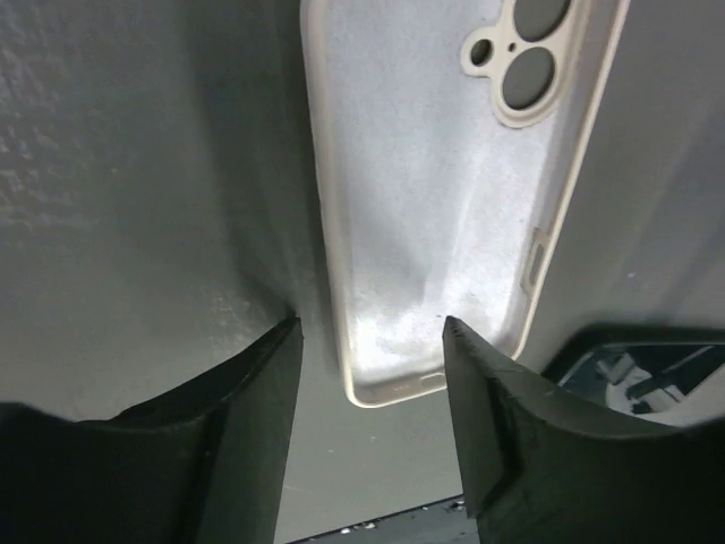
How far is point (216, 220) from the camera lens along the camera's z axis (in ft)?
0.388

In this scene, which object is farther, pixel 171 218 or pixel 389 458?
pixel 389 458

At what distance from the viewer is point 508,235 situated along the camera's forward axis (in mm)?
156

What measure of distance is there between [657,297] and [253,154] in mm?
206

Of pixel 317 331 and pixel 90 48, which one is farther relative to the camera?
pixel 317 331

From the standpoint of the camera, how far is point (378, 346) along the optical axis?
17.3 cm

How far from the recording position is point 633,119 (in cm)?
14.0

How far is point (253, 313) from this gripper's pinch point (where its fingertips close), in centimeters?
3.9

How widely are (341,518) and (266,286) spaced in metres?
0.199

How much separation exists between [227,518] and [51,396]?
97 millimetres

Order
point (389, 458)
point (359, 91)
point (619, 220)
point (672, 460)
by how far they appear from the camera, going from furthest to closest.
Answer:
point (389, 458) → point (619, 220) → point (359, 91) → point (672, 460)

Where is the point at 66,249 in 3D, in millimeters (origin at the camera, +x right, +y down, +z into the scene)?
(-76, -6, 111)

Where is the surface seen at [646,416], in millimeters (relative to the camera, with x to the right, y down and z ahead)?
(193, 100, 304)

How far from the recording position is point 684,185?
0.552ft

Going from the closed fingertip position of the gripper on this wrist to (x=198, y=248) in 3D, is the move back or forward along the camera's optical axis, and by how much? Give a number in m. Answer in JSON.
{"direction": "back", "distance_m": 0.027}

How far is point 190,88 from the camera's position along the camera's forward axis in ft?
0.316

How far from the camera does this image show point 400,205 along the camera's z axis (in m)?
0.134

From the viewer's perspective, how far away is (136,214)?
4.35 inches

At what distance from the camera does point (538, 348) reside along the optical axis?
8.35 inches

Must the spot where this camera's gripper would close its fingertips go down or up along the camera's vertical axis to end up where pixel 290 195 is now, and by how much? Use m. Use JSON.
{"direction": "up", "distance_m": 0.040}

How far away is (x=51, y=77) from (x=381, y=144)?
0.074 meters

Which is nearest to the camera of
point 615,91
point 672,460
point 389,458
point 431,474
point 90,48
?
point 672,460

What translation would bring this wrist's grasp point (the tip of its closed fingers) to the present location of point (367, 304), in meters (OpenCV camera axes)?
(-0.001, -0.008, 0.007)

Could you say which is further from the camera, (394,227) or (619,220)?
(619,220)

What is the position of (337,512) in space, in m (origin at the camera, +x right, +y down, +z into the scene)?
(-0.019, 0.143, 0.263)

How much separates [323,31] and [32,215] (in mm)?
80
